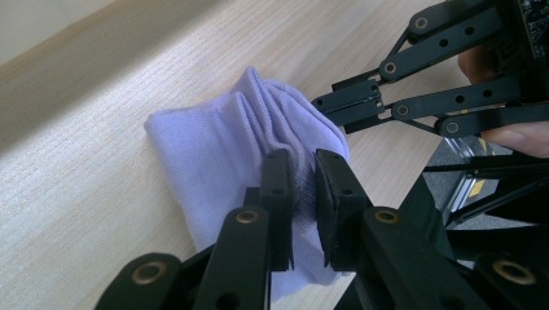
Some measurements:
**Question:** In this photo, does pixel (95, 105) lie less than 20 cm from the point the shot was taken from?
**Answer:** yes

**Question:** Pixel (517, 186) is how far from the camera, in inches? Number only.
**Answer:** 40.2

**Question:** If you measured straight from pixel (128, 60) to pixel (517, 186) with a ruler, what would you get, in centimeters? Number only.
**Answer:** 131.6

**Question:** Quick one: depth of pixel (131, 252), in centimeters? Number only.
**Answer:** 12.4

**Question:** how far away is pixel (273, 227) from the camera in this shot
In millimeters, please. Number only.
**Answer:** 76

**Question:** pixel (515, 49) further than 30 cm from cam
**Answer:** no

